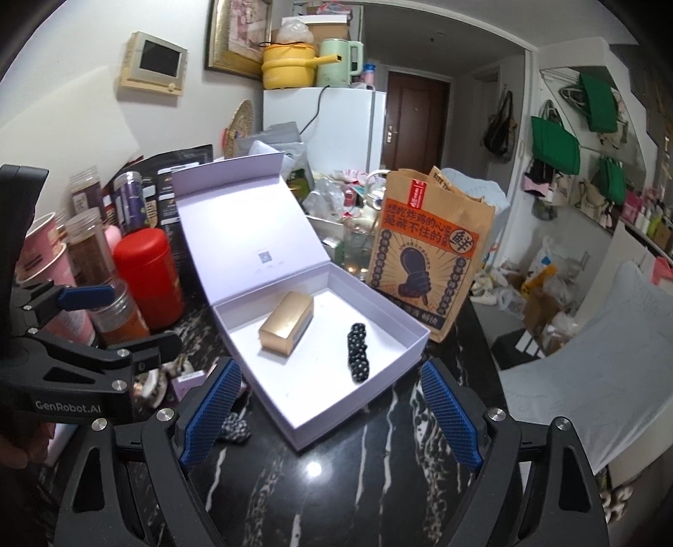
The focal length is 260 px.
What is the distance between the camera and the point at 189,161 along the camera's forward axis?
0.415 m

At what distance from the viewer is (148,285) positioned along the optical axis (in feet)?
1.049

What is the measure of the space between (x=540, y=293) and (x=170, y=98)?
223.0 centimetres

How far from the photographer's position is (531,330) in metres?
1.362

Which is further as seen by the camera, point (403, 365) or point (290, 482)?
point (403, 365)

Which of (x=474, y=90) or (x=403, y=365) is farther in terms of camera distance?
(x=474, y=90)

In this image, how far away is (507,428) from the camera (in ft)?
0.197

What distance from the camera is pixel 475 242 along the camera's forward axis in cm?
29.8

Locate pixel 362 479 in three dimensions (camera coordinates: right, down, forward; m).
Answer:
(0.029, 0.217, 0.211)

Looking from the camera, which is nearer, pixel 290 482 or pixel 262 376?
pixel 290 482

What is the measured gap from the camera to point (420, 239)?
1.126 ft

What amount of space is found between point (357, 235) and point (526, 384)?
2.181 feet

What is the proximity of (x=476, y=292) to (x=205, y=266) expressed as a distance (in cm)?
184.4

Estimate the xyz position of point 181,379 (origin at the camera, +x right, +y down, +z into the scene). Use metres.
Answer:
(-0.199, 0.135, 0.271)

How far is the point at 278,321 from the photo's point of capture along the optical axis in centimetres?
35.5

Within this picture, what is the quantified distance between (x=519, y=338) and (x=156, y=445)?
1.630 metres

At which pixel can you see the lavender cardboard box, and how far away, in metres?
(303, 426), 0.215 metres

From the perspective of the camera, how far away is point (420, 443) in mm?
247
